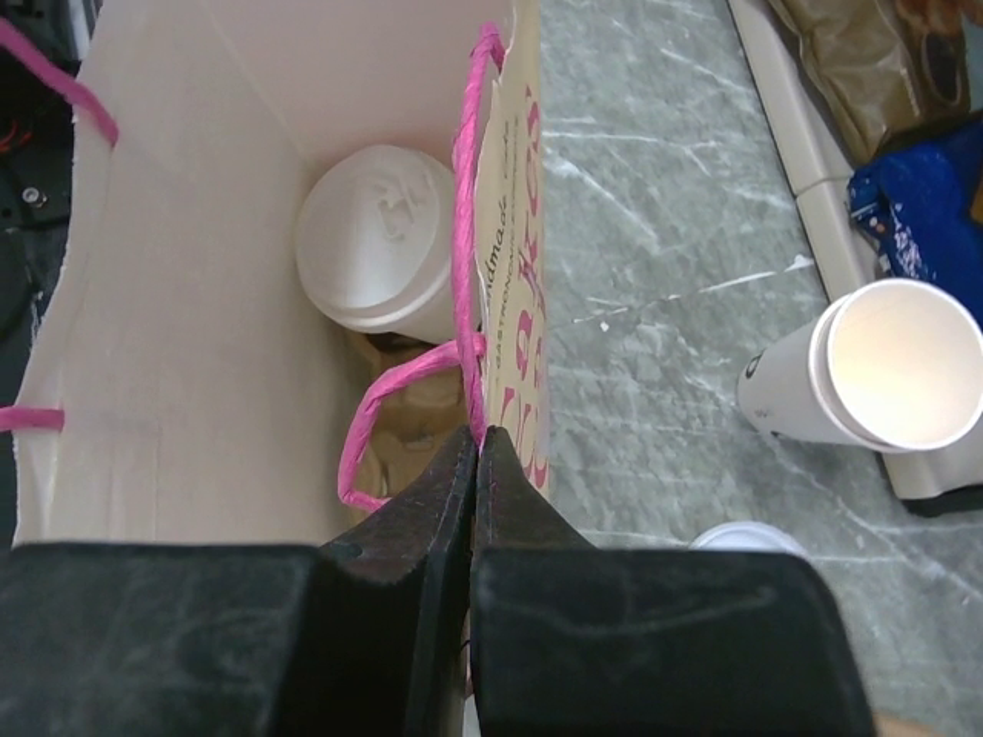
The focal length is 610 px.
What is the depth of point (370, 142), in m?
0.276
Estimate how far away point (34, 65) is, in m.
0.375
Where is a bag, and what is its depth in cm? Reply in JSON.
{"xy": [206, 390], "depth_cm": 21.5}
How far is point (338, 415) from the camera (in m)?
0.327
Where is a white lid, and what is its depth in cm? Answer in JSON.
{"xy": [731, 536], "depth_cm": 39.5}
